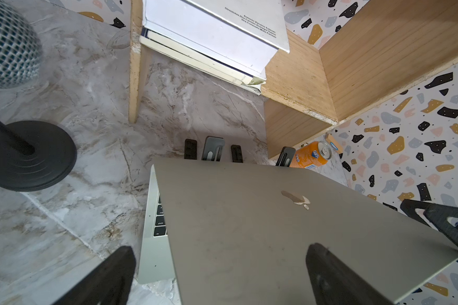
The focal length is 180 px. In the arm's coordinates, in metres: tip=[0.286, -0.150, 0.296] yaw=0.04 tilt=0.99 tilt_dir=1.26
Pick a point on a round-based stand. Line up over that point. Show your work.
Round-based stand: pixel (25, 153)
Going straight down, the gripper lands at: (205, 252)
Error right in the image ~ -0.205 m
Error up in the image ~ 0.123 m
Image right, in the arm's axes = (cos(yaw), sin(yaw)) = (cos(0.04), sin(0.04)) = (0.999, 0.040)
Image up, in the arm's axes = (-sin(yaw), cos(yaw)) = (-0.040, 0.999)
Move = error right * image right + error up * image up = -0.205 * (0.999, 0.040) + 0.123 * (-0.040, 0.999) = (-0.210, 0.115) m
Target = tip + move = (0.286, -0.150) + (-0.210, 0.115) = (0.076, -0.035) m
Distance to move = sqrt((-0.210)**2 + 0.115**2) = 0.239 m
Already lined up (within 0.02 m)? 0.239 >= 0.02, so no
